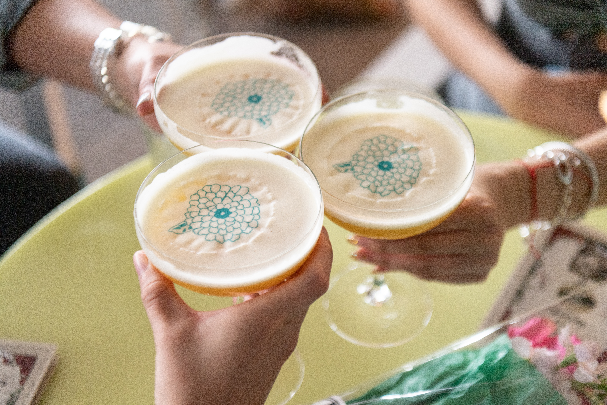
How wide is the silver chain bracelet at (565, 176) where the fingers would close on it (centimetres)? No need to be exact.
Approximately 7 centimeters.
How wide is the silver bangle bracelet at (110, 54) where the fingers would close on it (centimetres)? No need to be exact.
Approximately 5 centimeters.
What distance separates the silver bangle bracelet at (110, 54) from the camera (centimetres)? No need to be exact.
I'd say 51 centimeters.
